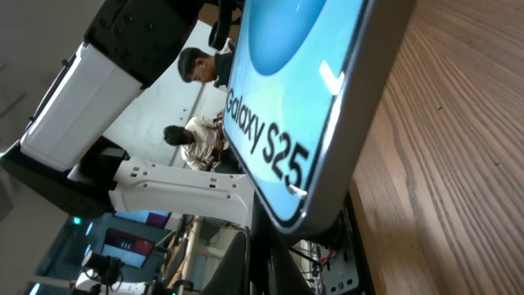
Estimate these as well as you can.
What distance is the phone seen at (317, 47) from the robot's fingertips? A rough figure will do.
3 in
